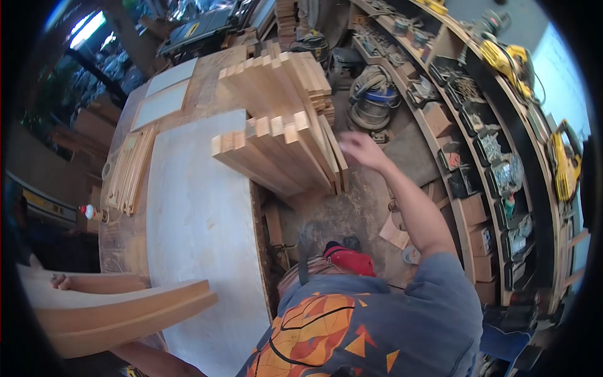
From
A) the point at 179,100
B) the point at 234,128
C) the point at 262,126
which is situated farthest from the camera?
the point at 179,100

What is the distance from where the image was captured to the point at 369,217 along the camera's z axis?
142.6cm

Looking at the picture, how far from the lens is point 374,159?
1.445 ft

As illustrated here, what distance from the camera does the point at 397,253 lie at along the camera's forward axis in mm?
1345

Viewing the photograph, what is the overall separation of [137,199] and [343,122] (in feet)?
5.27

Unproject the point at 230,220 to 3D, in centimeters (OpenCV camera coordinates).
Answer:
(-23.2, 11.5, 59.3)

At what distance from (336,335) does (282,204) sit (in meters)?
1.21

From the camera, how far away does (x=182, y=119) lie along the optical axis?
73.6 cm

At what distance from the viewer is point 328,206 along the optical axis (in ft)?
4.85

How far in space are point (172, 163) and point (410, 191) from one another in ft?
2.71

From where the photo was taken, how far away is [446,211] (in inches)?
41.75

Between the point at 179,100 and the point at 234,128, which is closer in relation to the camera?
the point at 234,128

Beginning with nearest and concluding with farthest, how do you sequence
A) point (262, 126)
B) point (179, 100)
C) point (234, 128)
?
point (262, 126) < point (234, 128) < point (179, 100)

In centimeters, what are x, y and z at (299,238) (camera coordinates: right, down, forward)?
(-1.2, 38.9, 138.3)

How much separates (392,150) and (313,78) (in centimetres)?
89.1

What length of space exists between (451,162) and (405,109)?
0.84 metres

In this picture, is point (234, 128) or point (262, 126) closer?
point (262, 126)

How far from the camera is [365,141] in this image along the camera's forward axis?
0.47 m

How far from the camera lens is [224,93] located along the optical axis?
0.71 metres

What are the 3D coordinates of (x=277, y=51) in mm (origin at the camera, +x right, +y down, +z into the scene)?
(-163, -897, 1069)

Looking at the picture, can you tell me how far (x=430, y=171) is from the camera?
3.577 feet

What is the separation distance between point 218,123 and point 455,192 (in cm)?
109.3
